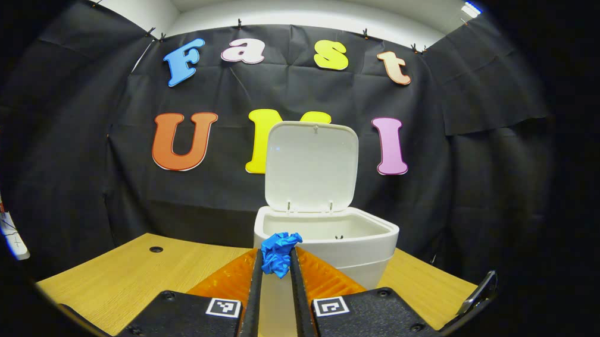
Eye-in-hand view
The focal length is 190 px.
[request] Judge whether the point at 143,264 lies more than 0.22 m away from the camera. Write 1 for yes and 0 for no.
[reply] 1
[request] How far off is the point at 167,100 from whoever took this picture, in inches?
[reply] 25.8 in.
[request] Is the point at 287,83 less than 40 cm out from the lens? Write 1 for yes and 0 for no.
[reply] 0
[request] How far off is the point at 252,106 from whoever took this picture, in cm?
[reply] That's 73.7 cm.
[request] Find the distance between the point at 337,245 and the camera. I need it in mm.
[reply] Its depth is about 182 mm.
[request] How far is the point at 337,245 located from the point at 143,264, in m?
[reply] Best guess: 0.570 m.
